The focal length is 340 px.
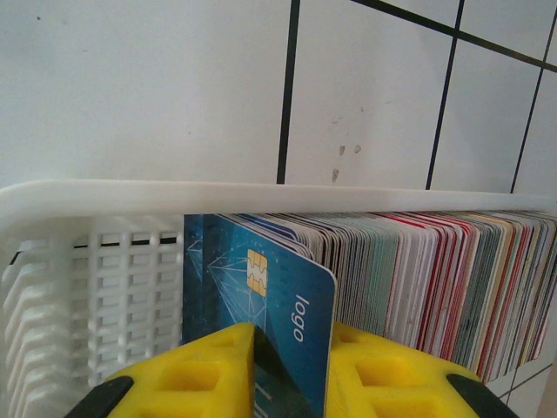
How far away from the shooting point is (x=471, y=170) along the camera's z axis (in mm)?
215

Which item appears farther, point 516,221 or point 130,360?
point 516,221

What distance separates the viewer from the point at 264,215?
0.318 feet

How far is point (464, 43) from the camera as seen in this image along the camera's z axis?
18.3cm

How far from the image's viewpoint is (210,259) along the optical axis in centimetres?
10.3

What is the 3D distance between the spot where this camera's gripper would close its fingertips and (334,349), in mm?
23

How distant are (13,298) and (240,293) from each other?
7.4 cm

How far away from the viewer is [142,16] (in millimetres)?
104

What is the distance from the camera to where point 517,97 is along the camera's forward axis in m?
0.222

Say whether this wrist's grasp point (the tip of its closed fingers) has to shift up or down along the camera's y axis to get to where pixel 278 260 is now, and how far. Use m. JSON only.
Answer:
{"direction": "up", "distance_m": 0.024}

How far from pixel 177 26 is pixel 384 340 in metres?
0.110

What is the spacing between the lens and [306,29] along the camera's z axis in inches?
5.24

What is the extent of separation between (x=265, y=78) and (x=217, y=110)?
0.074 feet

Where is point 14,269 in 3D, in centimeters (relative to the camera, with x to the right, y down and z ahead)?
(-8.0, 1.7, 10.3)

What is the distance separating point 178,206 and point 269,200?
25 millimetres

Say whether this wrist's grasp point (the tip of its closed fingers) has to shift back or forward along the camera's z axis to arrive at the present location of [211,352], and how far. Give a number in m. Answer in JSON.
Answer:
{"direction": "back", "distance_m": 0.020}

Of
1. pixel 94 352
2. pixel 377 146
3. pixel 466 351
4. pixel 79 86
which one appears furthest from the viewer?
pixel 377 146

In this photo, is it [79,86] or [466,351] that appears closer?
[79,86]

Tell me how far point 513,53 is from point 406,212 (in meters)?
0.155

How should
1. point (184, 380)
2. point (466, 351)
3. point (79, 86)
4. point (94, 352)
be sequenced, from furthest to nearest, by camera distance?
1. point (466, 351)
2. point (94, 352)
3. point (79, 86)
4. point (184, 380)

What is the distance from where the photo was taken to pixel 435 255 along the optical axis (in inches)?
4.57

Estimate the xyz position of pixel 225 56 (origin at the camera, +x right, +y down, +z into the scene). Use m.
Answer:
(-0.018, -0.055, 0.120)

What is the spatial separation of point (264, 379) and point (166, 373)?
2.8cm

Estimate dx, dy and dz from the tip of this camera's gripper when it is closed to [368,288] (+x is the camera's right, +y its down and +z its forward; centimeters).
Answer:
(2.5, -1.2, 0.9)

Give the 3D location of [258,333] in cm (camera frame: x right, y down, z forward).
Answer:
(-0.5, 3.0, 8.6)

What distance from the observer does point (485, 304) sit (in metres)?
0.146

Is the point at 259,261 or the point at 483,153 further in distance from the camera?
the point at 483,153
